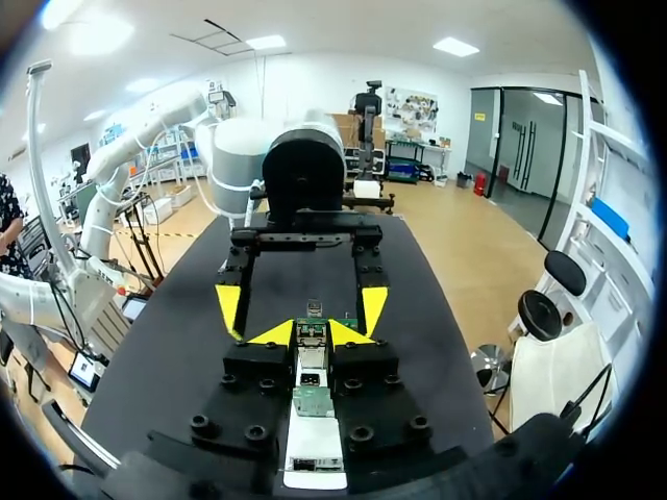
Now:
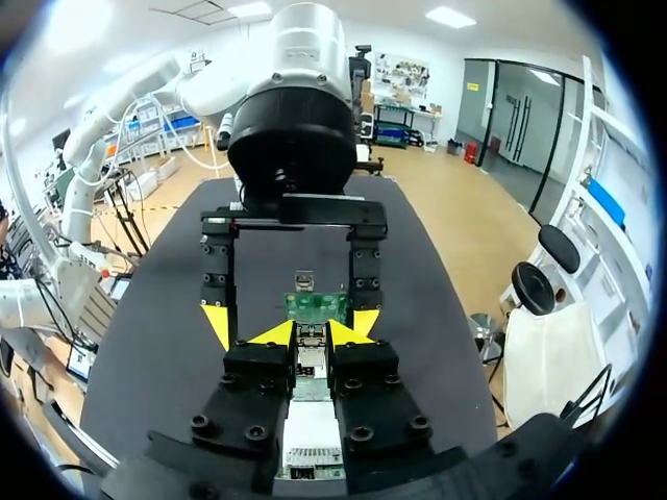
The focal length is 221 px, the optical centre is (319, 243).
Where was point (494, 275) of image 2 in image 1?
[501, 306]
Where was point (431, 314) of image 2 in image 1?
[433, 340]
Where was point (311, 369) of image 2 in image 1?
[316, 376]
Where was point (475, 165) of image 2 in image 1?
[484, 196]
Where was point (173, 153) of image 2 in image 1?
[189, 181]
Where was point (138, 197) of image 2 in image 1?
[153, 221]
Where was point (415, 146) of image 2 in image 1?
[425, 181]
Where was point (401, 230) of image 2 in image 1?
[406, 264]
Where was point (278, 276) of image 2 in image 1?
[290, 304]
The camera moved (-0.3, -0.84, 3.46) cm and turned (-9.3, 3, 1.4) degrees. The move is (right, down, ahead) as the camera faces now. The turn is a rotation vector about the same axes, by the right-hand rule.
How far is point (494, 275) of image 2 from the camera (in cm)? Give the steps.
Match in image 1: (501, 306)
Lens distortion: too large to triangulate
Depth ~ 132.5 cm
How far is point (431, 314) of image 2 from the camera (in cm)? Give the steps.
Match in image 1: (433, 340)
Lens distortion: too large to triangulate
Depth ~ 32.1 cm
